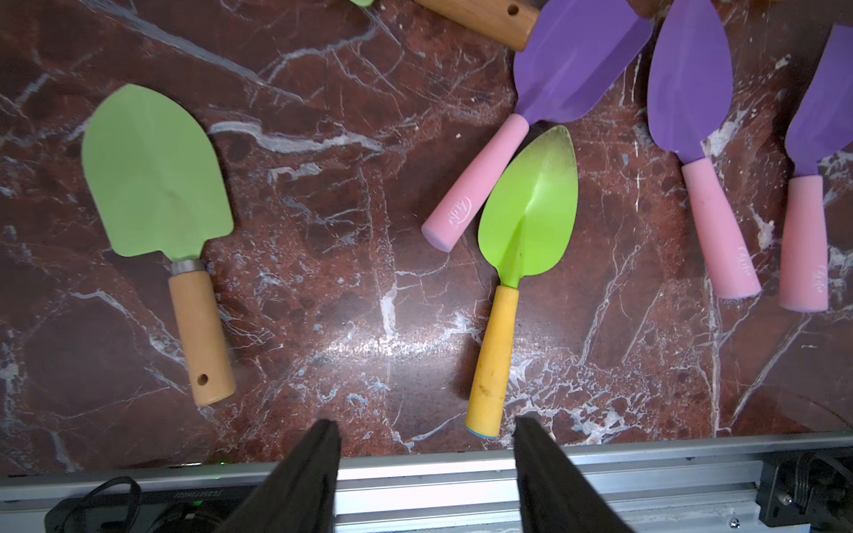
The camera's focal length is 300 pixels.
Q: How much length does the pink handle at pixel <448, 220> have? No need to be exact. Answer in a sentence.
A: My estimate is 4 in.
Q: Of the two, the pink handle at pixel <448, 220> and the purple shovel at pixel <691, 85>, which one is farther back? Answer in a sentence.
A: I'd go with the purple shovel.
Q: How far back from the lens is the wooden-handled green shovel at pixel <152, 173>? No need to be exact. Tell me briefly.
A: Approximately 8 in.
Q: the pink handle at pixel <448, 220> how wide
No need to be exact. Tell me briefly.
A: About 1 in across.
